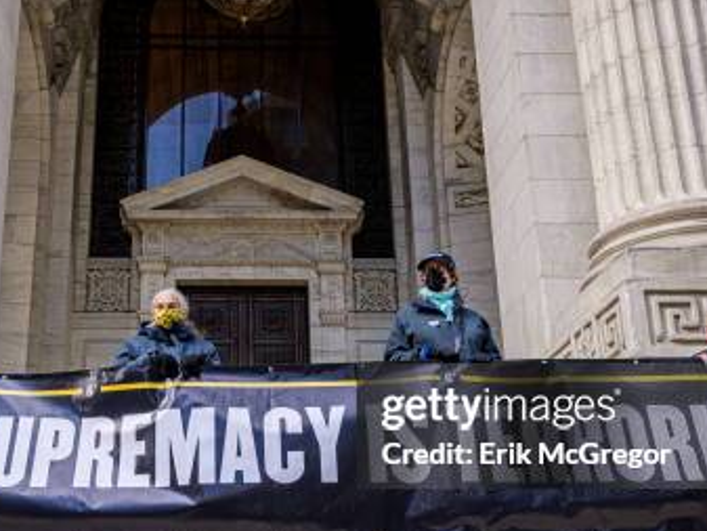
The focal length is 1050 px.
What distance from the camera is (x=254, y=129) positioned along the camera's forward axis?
19.6 m

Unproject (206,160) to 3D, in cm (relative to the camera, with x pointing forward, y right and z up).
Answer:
(1908, -269, 192)

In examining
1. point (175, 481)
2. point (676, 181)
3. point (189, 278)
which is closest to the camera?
point (175, 481)

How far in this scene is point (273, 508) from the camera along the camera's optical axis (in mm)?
6458

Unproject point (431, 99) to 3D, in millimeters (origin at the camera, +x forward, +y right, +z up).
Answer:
(18268, 1310, 2839)

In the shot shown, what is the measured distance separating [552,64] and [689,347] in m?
3.87

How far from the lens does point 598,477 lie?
6.78 metres

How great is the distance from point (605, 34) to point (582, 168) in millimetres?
1348

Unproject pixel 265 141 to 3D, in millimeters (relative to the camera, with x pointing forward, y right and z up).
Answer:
(19449, -1643, 2300)

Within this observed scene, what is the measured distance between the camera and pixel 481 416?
22.5 feet

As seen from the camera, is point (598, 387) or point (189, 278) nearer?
point (598, 387)

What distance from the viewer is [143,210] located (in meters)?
17.8

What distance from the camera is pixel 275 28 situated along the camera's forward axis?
2035cm

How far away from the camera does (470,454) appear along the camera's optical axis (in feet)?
22.1

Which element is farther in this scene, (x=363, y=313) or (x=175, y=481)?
(x=363, y=313)

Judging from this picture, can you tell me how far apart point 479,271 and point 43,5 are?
8.14 meters

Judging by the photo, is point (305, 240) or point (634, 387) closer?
point (634, 387)

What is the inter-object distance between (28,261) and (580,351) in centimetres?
1031

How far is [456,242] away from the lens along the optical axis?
1765 cm

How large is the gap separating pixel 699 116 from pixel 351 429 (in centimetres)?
480

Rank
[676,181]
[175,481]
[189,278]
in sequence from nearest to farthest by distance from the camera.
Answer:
[175,481] → [676,181] → [189,278]

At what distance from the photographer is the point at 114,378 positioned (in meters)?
6.73

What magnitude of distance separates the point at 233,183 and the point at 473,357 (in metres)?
11.6
